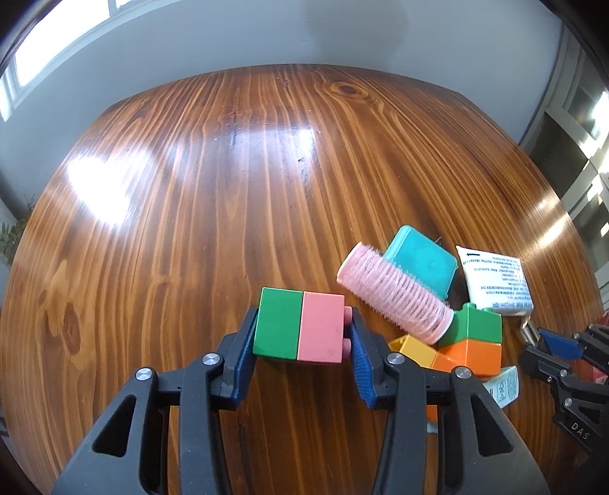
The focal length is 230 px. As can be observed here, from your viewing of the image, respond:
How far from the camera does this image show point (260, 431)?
0.326 feet

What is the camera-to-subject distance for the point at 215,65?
1.208 ft

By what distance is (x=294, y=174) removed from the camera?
19.2cm

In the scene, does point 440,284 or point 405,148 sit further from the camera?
point 405,148

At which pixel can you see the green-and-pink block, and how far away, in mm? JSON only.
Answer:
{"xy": [299, 329], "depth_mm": 94}

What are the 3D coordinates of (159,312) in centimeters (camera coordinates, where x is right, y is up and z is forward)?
(-9.0, -3.6, 12.8)

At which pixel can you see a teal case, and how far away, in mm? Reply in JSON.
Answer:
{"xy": [421, 261], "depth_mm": 133}

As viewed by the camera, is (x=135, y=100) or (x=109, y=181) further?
(x=135, y=100)

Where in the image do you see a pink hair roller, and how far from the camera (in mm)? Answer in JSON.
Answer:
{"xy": [396, 299], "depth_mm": 119}

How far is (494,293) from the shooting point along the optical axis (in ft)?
0.401

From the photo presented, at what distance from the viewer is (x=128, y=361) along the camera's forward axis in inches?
4.32

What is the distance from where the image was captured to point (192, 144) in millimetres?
217

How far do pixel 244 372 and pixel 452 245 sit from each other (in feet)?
0.581

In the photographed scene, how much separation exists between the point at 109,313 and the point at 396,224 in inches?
8.87

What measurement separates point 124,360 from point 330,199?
0.623 feet

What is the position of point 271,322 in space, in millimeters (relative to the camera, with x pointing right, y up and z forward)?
(-12, -27, 95)

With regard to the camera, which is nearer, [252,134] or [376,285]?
[376,285]

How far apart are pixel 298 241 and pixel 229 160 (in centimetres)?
11.1

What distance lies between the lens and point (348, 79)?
0.352m

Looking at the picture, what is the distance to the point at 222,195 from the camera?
0.178 m
